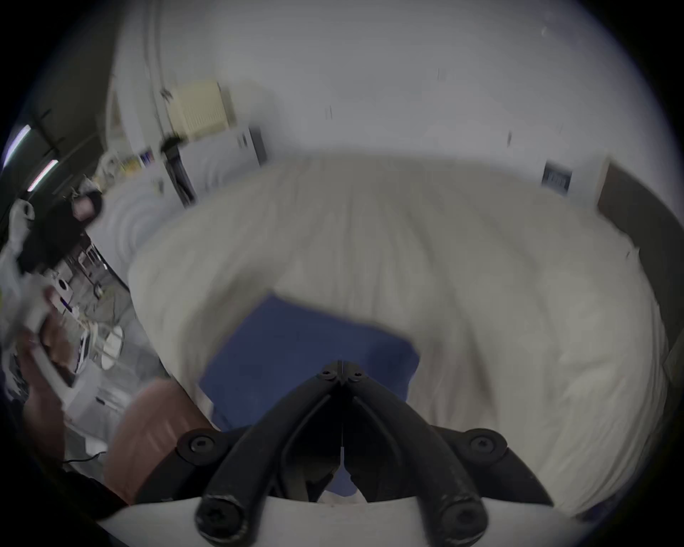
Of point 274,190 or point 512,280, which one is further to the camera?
point 274,190

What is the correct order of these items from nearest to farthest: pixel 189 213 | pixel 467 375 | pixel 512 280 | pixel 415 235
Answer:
1. pixel 467 375
2. pixel 512 280
3. pixel 415 235
4. pixel 189 213

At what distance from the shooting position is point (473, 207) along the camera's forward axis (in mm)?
343

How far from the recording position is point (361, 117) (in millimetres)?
890

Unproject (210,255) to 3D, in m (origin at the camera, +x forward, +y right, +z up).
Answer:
(0.395, -0.297, 0.041)

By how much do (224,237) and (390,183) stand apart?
0.420 meters

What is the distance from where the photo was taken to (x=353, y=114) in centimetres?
89.8

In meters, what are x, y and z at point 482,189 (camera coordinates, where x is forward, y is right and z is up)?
(0.384, 0.340, 0.202)

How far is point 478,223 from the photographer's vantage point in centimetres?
31.2

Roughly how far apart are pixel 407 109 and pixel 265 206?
868 mm

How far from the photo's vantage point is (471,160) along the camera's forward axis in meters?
0.522

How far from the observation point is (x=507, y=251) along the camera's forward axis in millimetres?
259

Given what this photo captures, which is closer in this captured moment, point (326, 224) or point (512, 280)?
point (512, 280)

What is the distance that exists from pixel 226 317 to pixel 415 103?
1127mm

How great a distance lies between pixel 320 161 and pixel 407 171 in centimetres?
32.0

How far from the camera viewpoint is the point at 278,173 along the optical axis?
63.8 centimetres

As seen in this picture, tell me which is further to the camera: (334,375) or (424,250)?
(424,250)

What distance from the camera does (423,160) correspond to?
0.539 m

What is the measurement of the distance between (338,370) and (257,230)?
1.285 ft

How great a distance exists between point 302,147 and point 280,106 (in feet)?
1.700

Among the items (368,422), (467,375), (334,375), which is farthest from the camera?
(467,375)

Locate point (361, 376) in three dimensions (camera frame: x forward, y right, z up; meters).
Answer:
(0.090, 0.009, -0.050)

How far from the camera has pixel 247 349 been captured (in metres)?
0.237
